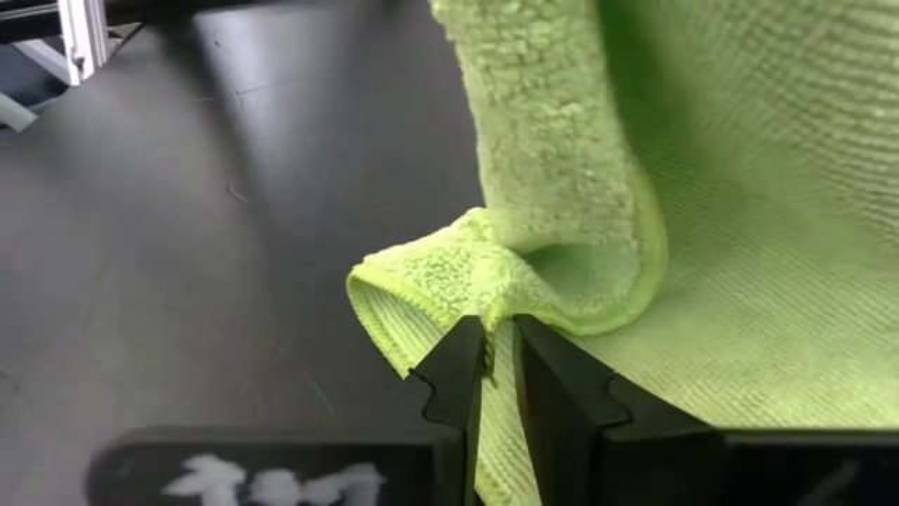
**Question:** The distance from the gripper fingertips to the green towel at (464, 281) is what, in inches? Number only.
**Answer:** 0.6

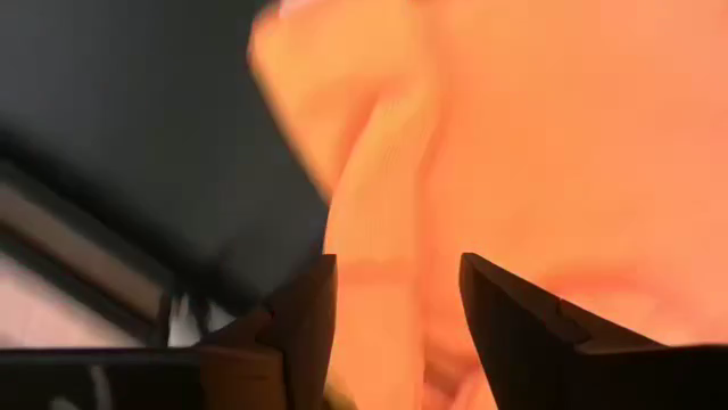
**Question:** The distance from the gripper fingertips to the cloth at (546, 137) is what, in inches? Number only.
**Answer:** 3.9

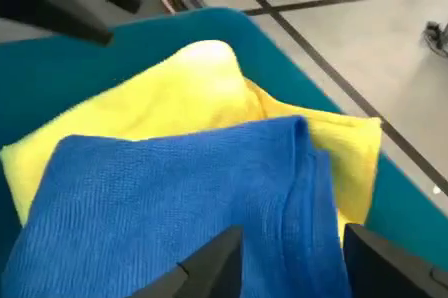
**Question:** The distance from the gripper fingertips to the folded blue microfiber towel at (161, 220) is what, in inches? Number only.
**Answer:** 2.5

